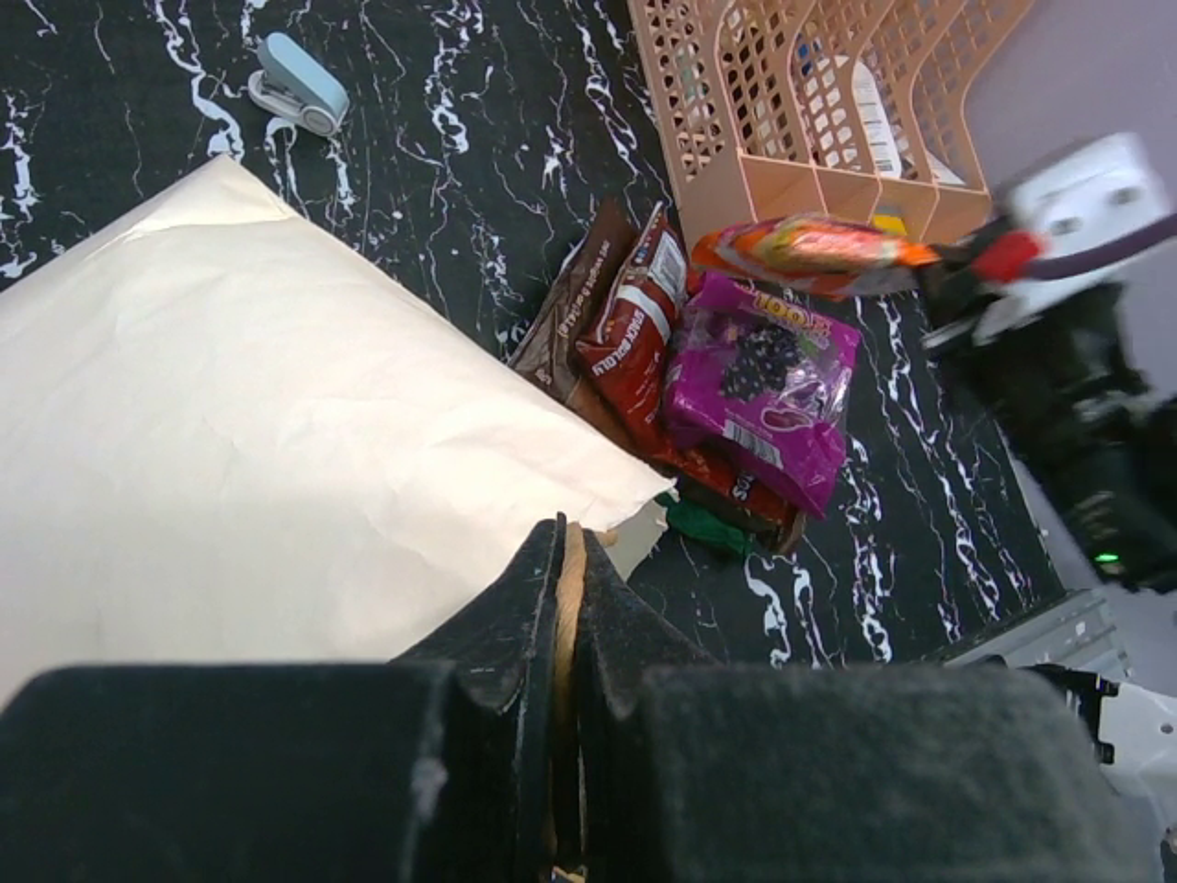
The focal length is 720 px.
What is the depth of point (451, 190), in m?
0.555
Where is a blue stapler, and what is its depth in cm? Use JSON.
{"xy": [291, 87], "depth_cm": 48.5}
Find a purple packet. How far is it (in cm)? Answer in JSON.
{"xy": [758, 378], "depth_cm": 51.2}
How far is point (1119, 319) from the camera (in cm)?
30.0
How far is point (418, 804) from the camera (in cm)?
3.5
